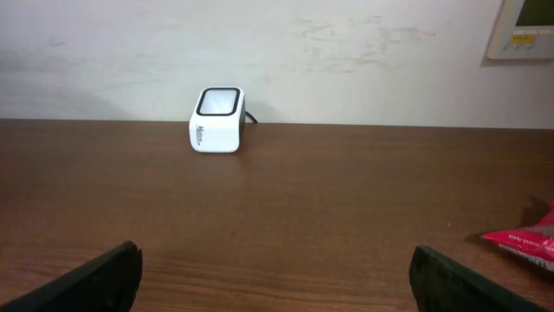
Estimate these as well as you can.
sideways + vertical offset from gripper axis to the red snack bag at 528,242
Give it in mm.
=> right by 248 mm / down by 120 mm
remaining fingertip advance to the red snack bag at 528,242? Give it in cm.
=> about 14.3 cm
